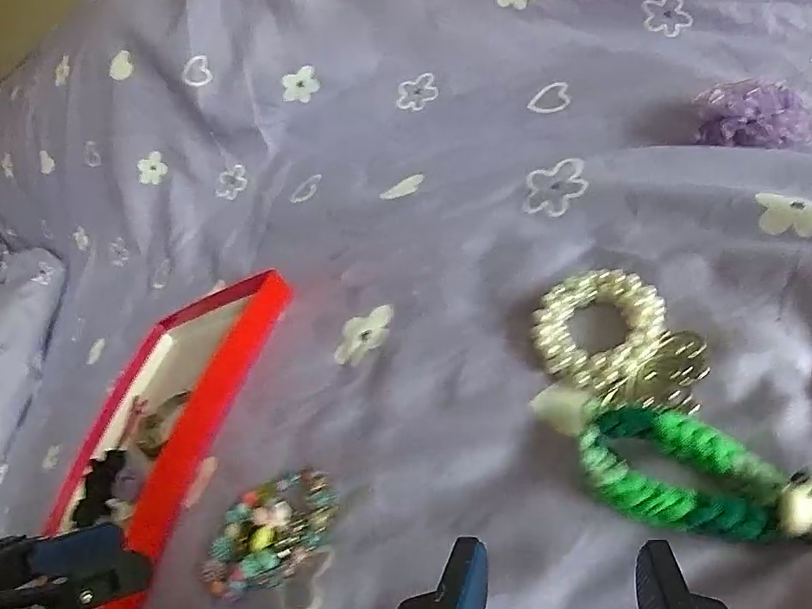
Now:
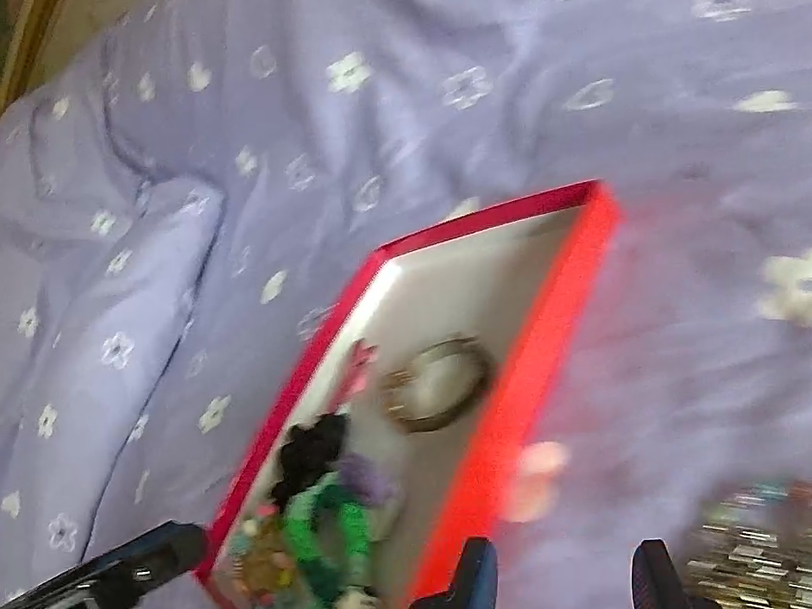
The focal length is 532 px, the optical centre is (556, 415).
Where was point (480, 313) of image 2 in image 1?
[203, 372]
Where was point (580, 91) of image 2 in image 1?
[300, 185]
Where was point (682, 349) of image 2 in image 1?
[285, 389]
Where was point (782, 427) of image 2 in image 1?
[313, 434]
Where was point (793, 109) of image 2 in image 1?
[416, 192]
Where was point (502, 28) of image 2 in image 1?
[259, 130]
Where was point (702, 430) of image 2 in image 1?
[277, 441]
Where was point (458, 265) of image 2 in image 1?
[206, 334]
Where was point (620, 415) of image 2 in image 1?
[245, 435]
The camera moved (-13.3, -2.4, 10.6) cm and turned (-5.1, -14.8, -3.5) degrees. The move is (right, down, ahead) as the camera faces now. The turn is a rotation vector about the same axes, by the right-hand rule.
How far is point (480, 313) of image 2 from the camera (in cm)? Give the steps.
Same point in image 1: (203, 372)
Lens distortion: too large to triangulate
Estimated depth ≈ 30.3 cm
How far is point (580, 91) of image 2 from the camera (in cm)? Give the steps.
Same point in image 1: (300, 185)
Lens distortion: too large to triangulate
Estimated depth ≈ 35.9 cm
